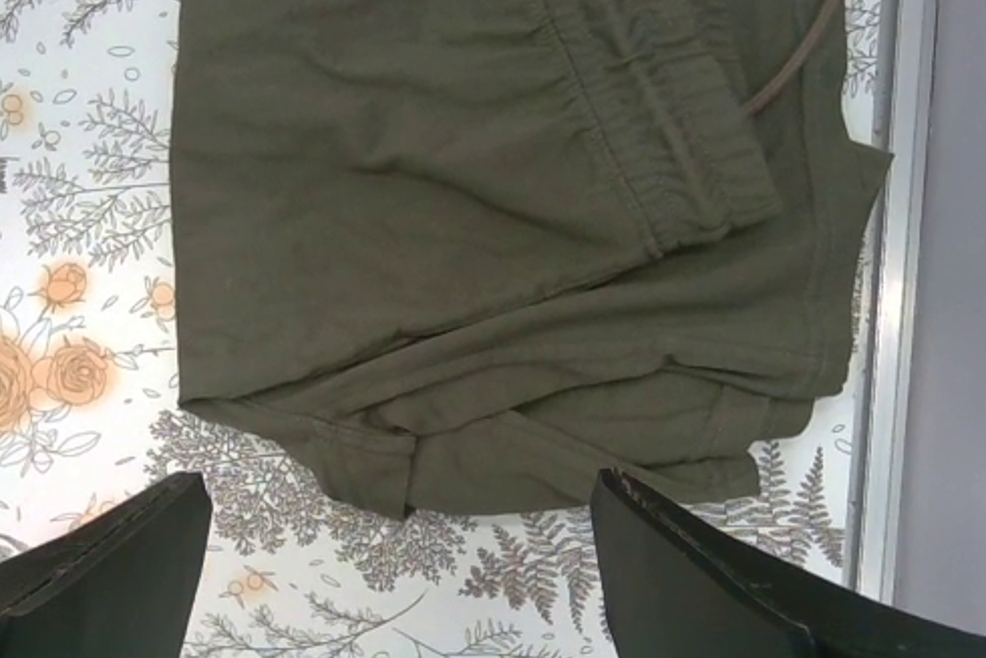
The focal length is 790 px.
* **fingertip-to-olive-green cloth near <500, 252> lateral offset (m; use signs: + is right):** 0.038
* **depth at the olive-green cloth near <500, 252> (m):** 0.310
